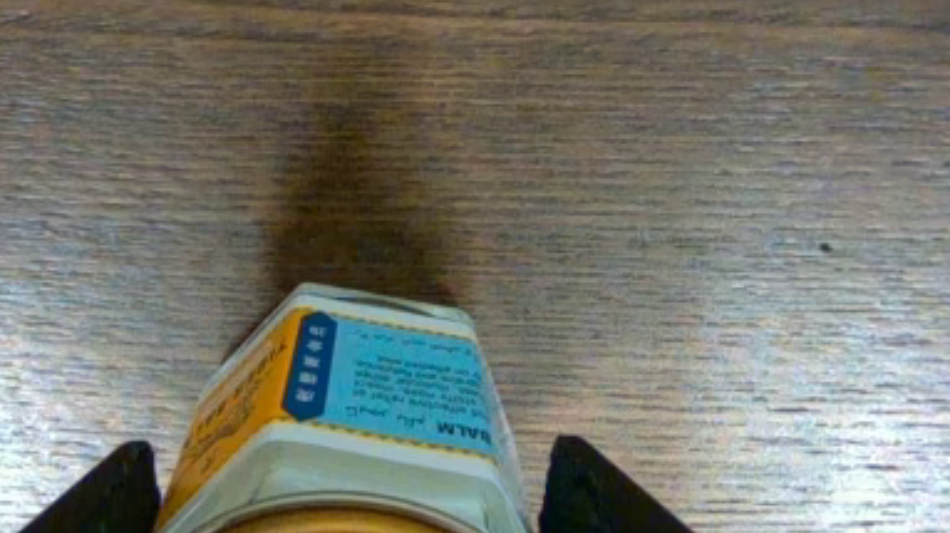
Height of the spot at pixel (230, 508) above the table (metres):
0.043
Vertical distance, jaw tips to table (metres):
0.021
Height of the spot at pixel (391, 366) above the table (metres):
0.022
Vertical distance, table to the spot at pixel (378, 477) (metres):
0.039
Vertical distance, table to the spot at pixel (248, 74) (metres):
0.000
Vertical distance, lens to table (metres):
0.096
